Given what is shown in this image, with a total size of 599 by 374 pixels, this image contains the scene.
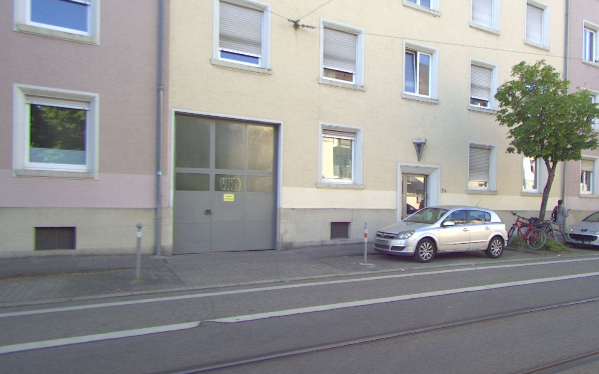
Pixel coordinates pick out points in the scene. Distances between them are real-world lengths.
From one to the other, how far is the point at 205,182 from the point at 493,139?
38.5 ft

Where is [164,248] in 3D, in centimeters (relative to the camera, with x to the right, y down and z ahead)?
(-350, 155, 1110)

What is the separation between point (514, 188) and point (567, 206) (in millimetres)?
4006

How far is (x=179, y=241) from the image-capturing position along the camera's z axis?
11578 mm

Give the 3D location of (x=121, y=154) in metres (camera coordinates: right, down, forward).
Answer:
(-4.39, -0.76, 10.80)

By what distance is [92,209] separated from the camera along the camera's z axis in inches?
413

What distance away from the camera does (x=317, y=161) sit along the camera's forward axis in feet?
42.9

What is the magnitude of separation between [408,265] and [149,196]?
679 cm

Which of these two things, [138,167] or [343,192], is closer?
[138,167]

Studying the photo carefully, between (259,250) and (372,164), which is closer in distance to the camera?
(259,250)

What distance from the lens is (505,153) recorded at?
16793 mm

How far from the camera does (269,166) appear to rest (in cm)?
1347

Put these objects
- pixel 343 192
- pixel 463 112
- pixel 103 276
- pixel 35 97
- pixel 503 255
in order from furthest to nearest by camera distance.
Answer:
pixel 463 112
pixel 343 192
pixel 503 255
pixel 35 97
pixel 103 276

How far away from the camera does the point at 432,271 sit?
8789 mm

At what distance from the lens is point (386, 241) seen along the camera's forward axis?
10486mm

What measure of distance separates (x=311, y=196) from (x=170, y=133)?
444cm

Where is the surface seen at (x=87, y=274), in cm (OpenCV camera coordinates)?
(-419, 168, 860)

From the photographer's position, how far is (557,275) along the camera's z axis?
323 inches

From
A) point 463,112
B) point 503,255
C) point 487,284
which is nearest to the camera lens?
point 487,284

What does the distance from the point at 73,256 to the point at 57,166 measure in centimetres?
211

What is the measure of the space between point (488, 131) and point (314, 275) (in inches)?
450

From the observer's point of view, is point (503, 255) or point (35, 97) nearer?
point (35, 97)

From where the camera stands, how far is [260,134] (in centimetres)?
1440
